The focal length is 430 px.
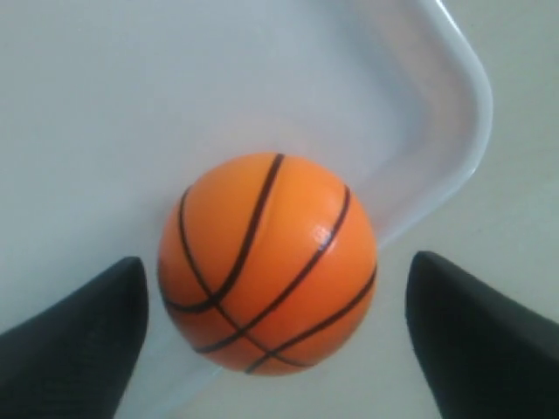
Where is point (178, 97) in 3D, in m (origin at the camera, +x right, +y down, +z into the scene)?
(-0.030, -0.028, 0.132)

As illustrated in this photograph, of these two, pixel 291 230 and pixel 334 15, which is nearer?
pixel 291 230

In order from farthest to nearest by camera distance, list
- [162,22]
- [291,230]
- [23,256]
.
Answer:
[23,256] > [162,22] > [291,230]

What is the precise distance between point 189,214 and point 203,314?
2.2 cm

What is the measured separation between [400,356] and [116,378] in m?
0.113

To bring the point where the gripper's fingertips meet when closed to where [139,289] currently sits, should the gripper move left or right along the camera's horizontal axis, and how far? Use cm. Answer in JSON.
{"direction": "left", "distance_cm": 3.8}

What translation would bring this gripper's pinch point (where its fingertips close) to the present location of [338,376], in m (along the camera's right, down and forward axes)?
(0.022, 0.042, 0.052)

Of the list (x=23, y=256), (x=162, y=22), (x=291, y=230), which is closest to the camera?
(x=291, y=230)

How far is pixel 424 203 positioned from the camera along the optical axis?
0.146 meters

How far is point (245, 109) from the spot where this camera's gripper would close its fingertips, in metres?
0.060

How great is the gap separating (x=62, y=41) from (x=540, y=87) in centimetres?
14.7

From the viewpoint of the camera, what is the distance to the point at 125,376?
106mm

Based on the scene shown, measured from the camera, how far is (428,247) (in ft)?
0.511

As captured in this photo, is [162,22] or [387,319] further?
[387,319]

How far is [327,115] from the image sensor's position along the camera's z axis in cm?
13.7

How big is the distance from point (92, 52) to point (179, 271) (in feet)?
0.240

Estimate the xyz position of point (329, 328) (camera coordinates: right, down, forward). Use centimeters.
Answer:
(1.1, 3.0, 9.5)

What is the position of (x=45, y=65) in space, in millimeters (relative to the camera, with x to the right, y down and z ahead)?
(-68, -36, 127)

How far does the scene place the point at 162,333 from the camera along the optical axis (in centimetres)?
15.8

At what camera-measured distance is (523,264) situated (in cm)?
16.0

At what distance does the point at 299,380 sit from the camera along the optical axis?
0.171 m

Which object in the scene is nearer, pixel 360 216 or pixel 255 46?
pixel 360 216

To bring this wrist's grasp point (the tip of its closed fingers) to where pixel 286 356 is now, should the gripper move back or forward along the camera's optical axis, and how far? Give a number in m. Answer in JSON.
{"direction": "back", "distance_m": 0.025}

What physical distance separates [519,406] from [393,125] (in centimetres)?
8.8

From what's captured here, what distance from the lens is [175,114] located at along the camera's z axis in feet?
0.439

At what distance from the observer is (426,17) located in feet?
0.416
